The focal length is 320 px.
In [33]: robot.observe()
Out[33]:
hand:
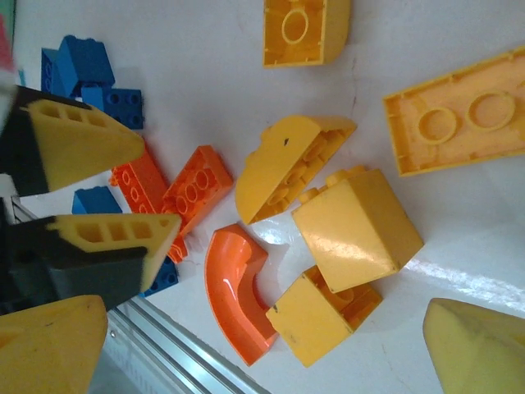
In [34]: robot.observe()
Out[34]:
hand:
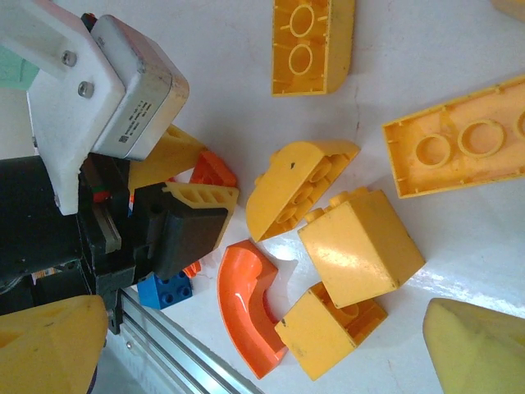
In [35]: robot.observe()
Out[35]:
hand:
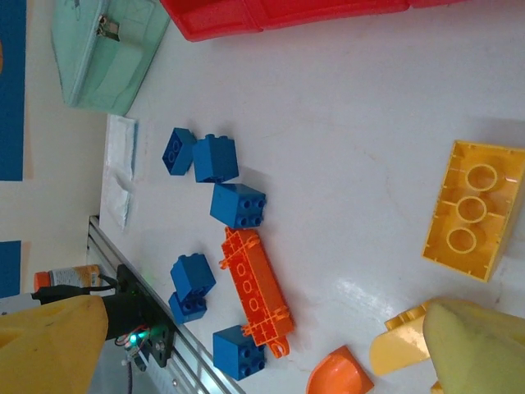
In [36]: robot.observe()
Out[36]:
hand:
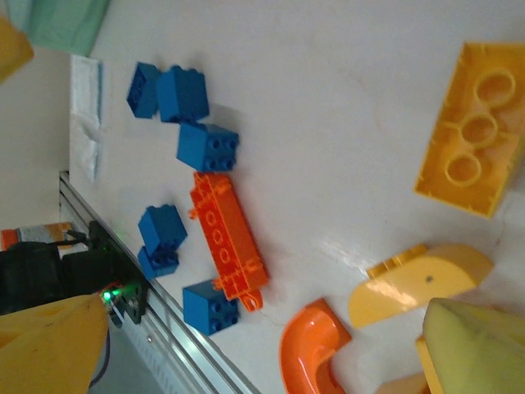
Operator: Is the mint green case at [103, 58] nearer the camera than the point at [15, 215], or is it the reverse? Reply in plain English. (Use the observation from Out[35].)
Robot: The mint green case at [103, 58], it seems.
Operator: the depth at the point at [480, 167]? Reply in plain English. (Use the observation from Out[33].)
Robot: 0.116 m.
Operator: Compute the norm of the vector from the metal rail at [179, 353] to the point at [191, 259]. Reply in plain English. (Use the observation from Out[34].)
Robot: ~0.181 m
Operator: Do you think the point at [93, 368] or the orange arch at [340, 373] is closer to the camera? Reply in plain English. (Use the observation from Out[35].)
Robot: The point at [93, 368] sits closer.
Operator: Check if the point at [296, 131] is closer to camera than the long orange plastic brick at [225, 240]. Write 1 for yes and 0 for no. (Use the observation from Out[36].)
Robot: 1
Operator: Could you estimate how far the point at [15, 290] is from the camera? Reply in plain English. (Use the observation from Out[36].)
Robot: About 0.357 m from the camera.
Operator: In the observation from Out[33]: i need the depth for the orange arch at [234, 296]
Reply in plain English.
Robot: Approximately 0.202 m.
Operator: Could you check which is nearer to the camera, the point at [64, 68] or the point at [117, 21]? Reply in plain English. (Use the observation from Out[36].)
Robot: The point at [117, 21] is closer.
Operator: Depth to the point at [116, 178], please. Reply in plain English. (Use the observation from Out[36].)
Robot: The point at [116, 178] sits about 0.450 m away.
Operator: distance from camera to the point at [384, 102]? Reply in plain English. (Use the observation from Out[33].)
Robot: 0.121 m from the camera.
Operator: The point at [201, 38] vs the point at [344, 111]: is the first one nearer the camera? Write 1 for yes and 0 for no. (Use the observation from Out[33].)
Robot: 0
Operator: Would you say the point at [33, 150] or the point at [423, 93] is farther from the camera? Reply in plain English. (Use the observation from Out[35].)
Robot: The point at [33, 150], by depth.
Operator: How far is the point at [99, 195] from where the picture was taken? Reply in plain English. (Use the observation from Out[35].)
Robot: 0.713 m.
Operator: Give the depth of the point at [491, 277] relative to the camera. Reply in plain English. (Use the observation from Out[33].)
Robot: It's 0.120 m away.
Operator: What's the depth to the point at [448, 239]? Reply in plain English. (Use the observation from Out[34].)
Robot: Close to 0.132 m.
